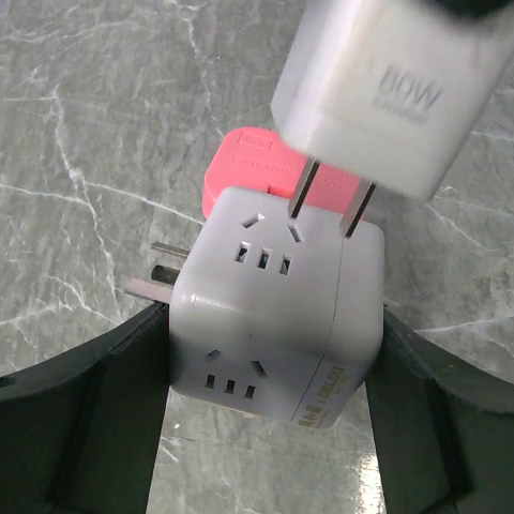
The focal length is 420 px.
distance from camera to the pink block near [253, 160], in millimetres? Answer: About 174 millimetres
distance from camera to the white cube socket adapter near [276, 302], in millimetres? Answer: About 108 millimetres
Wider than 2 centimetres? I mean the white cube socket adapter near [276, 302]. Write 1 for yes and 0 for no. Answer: 1
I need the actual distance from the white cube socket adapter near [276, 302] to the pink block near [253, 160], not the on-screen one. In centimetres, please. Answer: About 8.5 centimetres
